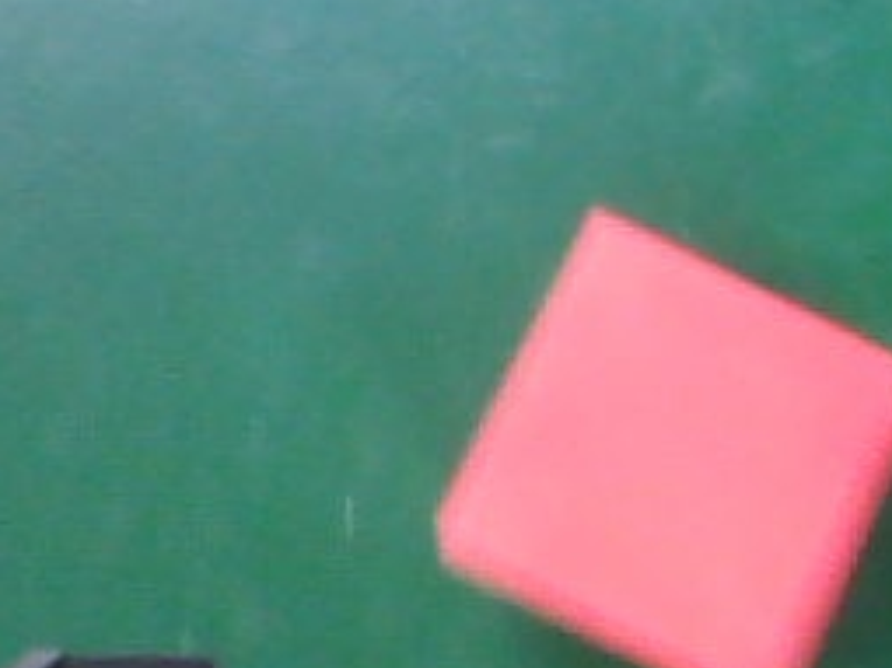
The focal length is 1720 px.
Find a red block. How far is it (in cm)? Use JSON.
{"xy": [687, 463], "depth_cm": 17.1}
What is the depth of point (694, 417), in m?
0.172
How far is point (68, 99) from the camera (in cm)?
21.1
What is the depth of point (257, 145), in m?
0.210
